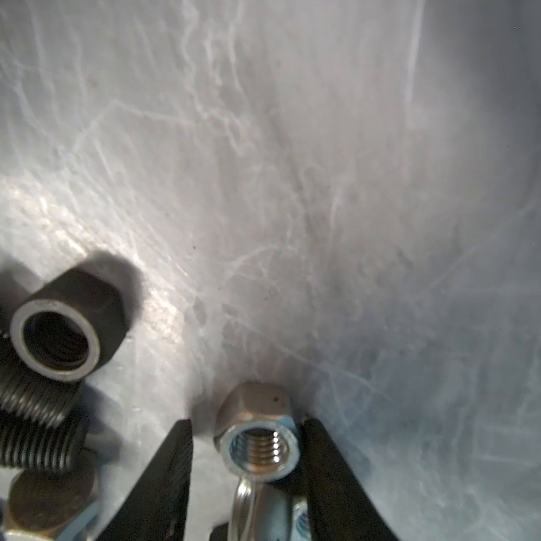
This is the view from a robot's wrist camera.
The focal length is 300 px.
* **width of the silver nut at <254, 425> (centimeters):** 2.3
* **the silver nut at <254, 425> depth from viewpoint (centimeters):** 8.3
